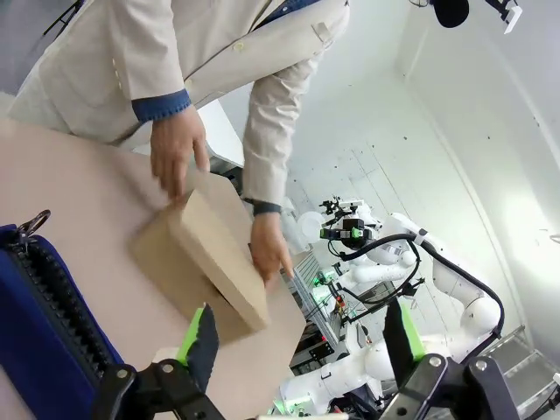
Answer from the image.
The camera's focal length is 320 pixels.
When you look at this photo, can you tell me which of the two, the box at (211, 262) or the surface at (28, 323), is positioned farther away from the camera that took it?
box at (211, 262)
